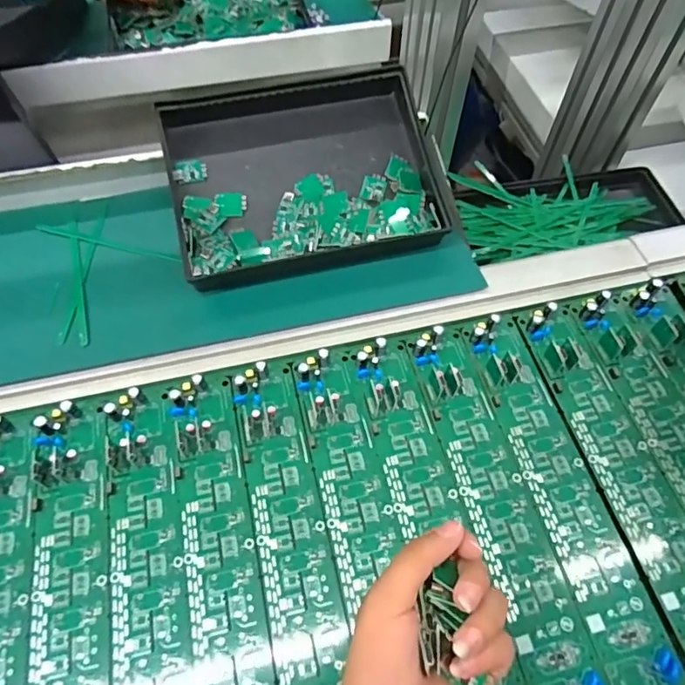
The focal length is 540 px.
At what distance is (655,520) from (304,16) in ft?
2.06

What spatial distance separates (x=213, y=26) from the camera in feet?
2.10

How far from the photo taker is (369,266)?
48.1cm

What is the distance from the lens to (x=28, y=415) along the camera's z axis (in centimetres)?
40.3

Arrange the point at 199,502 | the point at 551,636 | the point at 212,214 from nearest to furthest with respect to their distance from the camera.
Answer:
the point at 551,636, the point at 199,502, the point at 212,214

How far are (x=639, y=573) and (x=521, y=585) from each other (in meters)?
0.08

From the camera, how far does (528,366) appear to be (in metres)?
0.43

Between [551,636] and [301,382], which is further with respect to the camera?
[301,382]

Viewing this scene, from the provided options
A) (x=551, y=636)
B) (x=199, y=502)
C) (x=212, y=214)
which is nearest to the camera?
(x=551, y=636)

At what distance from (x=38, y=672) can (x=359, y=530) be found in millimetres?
210

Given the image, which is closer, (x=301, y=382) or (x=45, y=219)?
(x=301, y=382)

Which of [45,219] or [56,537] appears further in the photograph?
[45,219]

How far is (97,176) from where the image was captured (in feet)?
1.59

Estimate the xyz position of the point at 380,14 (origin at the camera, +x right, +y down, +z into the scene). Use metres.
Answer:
(0.044, -0.380, 0.624)

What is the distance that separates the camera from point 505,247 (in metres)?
0.60

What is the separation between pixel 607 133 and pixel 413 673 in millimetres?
640

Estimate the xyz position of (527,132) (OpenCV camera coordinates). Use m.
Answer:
(0.284, -0.323, 0.827)

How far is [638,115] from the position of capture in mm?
627

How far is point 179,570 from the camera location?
0.35 metres

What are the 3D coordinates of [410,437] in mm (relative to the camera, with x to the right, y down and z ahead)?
(51, 71, 404)

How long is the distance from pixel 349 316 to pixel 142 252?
0.20 metres

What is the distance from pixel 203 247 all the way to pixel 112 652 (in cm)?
29.3

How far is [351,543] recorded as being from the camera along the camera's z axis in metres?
0.36
